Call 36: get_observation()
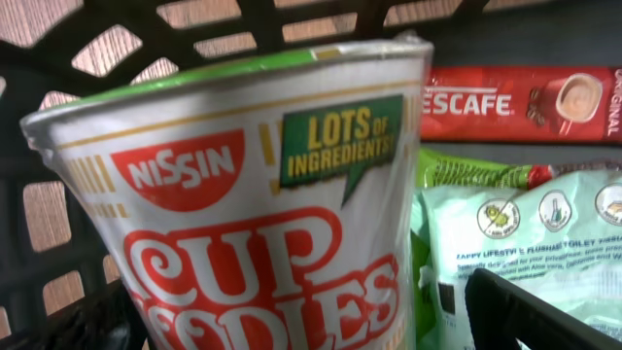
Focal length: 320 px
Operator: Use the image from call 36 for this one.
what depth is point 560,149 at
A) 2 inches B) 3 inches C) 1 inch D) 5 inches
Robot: D
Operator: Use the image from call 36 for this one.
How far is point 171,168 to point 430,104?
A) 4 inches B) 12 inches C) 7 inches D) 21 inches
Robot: A
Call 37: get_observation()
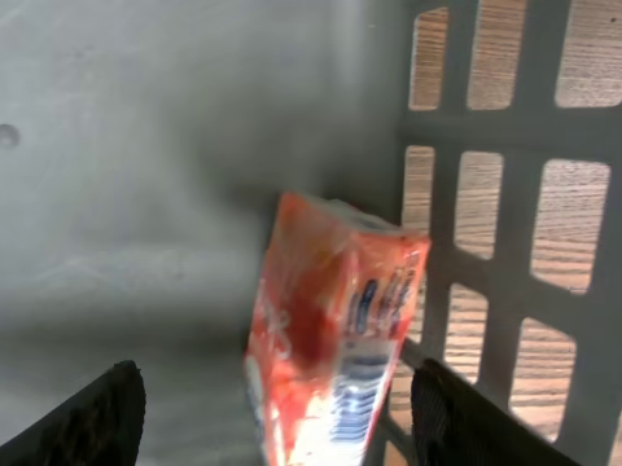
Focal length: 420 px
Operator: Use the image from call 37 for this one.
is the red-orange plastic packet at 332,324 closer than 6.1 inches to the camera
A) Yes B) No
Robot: A
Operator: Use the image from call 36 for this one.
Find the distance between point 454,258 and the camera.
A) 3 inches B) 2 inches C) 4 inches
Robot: C
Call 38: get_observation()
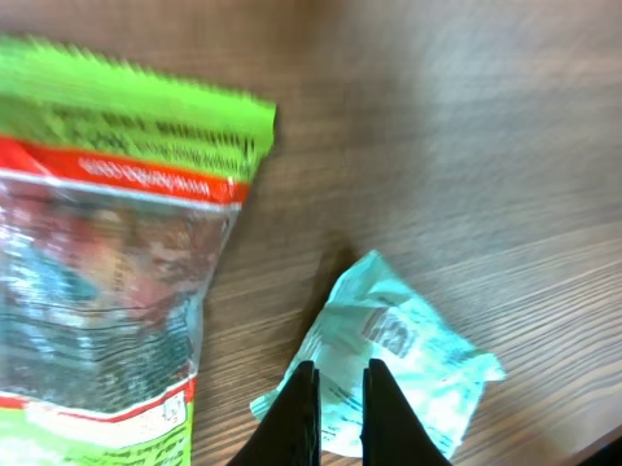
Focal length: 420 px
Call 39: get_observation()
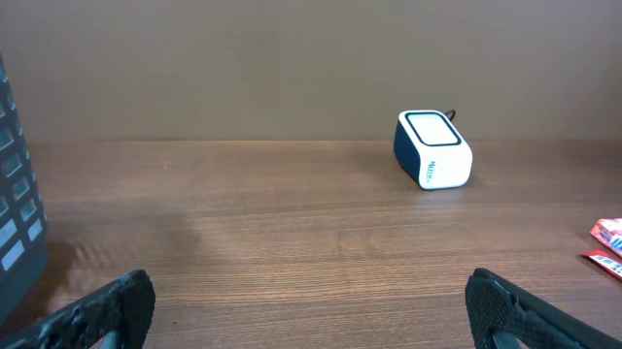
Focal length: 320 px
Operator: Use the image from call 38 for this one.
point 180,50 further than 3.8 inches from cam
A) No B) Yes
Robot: B
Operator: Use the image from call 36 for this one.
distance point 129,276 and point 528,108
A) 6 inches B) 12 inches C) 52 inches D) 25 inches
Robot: A
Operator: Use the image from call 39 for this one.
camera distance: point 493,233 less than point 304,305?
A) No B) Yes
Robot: A
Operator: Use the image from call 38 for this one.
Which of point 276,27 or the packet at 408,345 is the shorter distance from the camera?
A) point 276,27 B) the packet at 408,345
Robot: A
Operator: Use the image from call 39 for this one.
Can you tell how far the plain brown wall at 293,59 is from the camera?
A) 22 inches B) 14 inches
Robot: A
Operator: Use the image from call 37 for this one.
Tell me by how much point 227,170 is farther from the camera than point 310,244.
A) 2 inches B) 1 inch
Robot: B
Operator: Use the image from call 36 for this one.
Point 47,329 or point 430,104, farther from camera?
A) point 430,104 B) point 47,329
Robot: A
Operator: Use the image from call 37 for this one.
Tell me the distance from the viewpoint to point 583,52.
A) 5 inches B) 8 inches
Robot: B
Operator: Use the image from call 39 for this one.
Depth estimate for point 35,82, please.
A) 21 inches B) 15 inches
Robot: A
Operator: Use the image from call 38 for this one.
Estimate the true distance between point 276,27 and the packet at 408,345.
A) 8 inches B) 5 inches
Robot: B
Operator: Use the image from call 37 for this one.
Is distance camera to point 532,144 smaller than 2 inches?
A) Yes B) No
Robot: B
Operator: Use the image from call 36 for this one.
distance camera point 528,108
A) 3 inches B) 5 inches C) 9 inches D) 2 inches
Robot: B
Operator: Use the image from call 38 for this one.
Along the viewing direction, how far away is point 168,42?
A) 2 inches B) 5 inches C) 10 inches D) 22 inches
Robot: B
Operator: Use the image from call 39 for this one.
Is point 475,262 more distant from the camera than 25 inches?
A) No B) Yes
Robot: A
